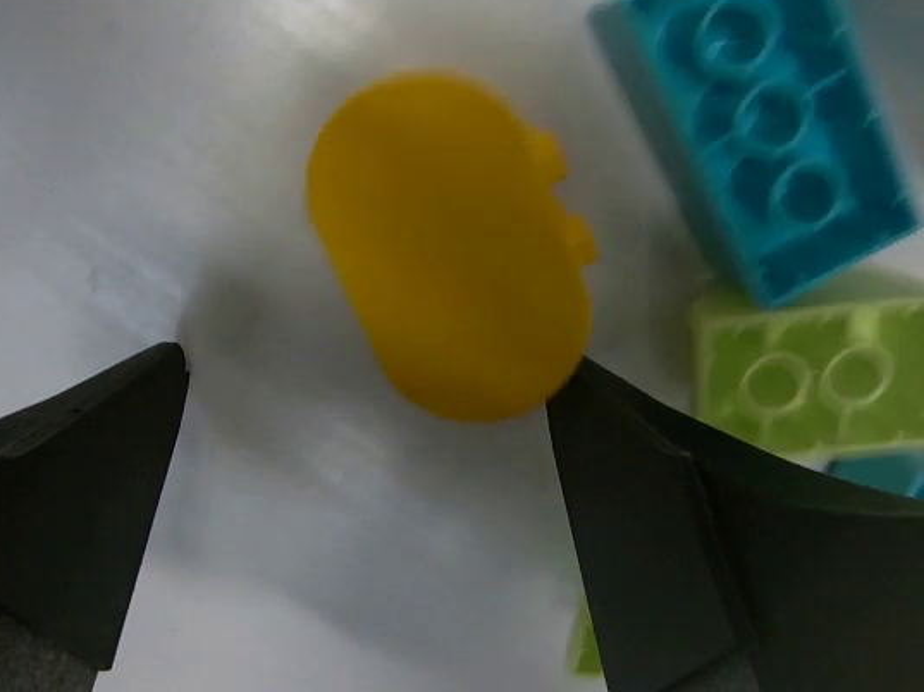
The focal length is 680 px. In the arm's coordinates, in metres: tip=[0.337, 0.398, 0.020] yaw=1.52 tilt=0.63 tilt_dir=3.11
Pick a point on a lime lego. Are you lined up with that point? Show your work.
Lime lego: at (813, 374)
Spot straight below the gripper: (362, 360)
Offset right in the picture: about 0.088 m
Offset up in the picture: about 0.005 m, ignoring height (the point only appears below the landing spot because of the viewpoint)
Picture right, in the arm's axes = (cos(yaw), sin(yaw)) = (cos(1.52), sin(1.52)) = (0.051, 0.999)
Picture up, in the arm's axes = (-sin(yaw), cos(yaw)) = (-0.999, 0.051)
Move = offset right * picture right + offset up * picture up = 0.088 * (0.051, 0.999) + 0.005 * (-0.999, 0.051) = (-0.001, 0.088) m
New position = tip + move = (0.337, 0.398) + (-0.001, 0.088) = (0.336, 0.486) m
Distance to move = sqrt((-0.001)^2 + 0.088^2) = 0.088 m
Lined up (within 0.02 m)? 0.088 >= 0.02, so no
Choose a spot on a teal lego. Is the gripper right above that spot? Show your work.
Teal lego: at (761, 98)
Spot straight below the gripper: (362, 360)
Offset right in the picture: about 0.070 m
Offset up in the picture: about 0.057 m
Picture right, in the arm's axes = (cos(yaw), sin(yaw)) = (cos(1.52), sin(1.52)) = (0.051, 0.999)
Picture up, in the arm's axes = (-sin(yaw), cos(yaw)) = (-0.999, 0.051)
Move = offset right * picture right + offset up * picture up = 0.070 * (0.051, 0.999) + 0.057 * (-0.999, 0.051) = (-0.053, 0.073) m
New position = tip + move = (0.337, 0.398) + (-0.053, 0.073) = (0.284, 0.471) m
Distance to move = sqrt((-0.053)^2 + 0.073^2) = 0.090 m
Lined up (within 0.02 m)? 0.090 >= 0.02, so no
